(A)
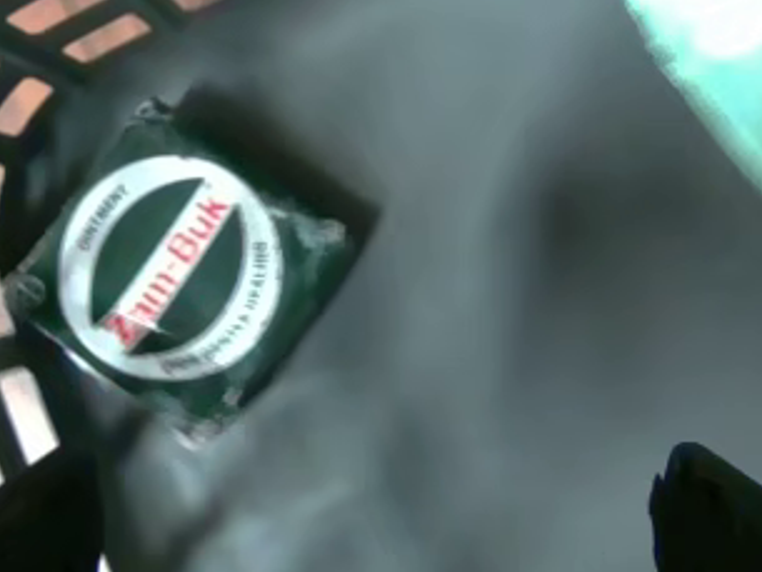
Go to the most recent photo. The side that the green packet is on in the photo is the left.
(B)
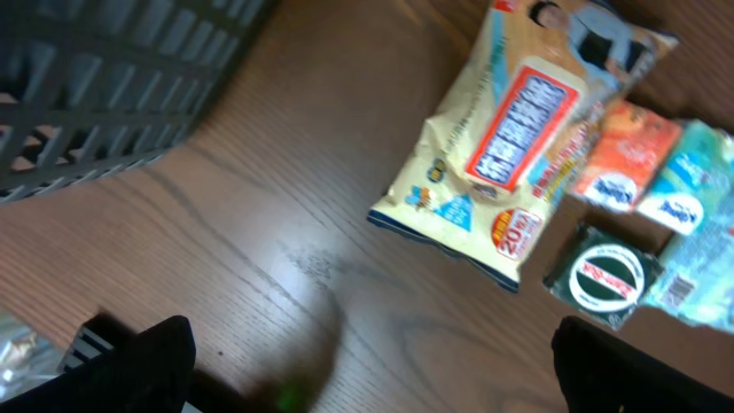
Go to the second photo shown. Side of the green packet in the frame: right.
